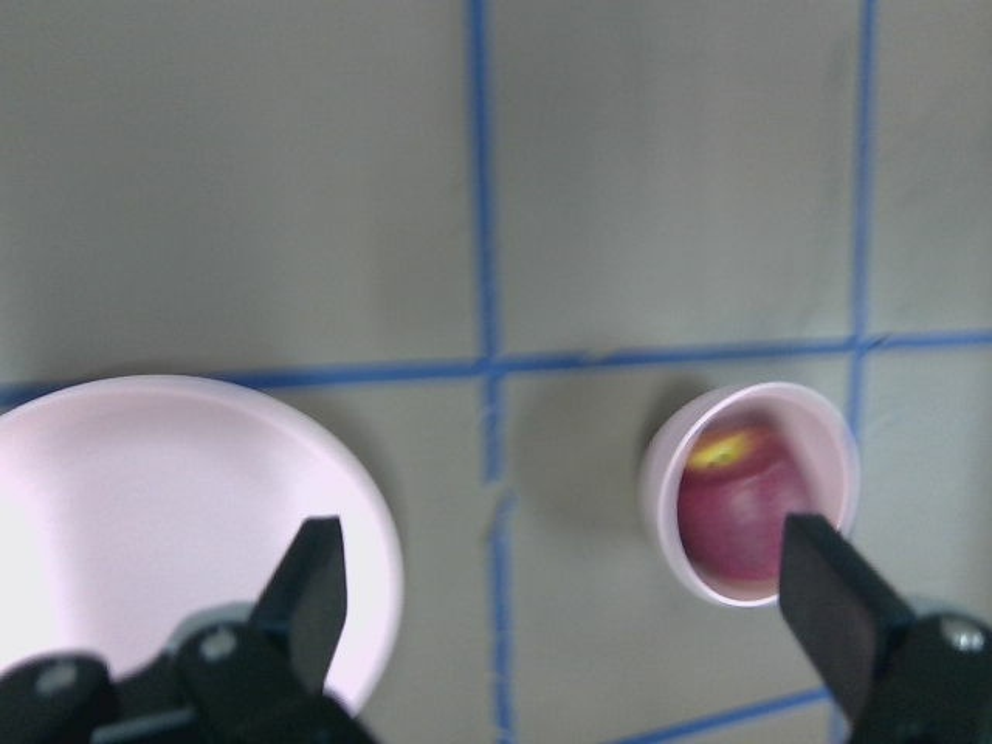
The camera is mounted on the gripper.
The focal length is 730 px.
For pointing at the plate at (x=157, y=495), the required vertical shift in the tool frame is down.
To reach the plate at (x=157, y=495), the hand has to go left.
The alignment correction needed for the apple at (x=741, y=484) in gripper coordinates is 106 mm right and 67 mm down.
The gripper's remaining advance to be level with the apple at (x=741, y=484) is 216 mm.
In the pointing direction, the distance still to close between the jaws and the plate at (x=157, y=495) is 127 mm.
